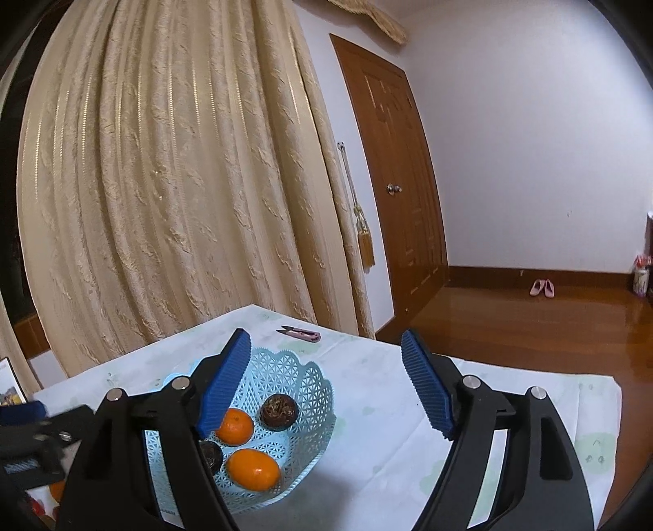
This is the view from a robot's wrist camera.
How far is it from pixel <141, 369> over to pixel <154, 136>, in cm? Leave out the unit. 60.9
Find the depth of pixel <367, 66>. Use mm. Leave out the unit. 1426
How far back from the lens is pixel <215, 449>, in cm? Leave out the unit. 16.6
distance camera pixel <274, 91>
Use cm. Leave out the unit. 80.8
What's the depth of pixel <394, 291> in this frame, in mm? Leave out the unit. 1576
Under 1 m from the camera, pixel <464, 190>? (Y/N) N
